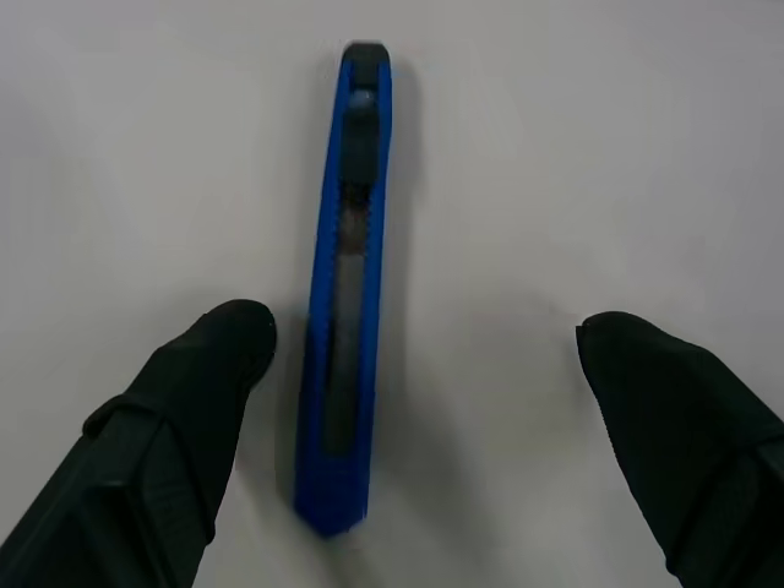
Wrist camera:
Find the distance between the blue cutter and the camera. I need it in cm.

It's roughly 10.1 cm from the lens.

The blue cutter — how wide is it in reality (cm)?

Around 1.5 cm, I'd say.

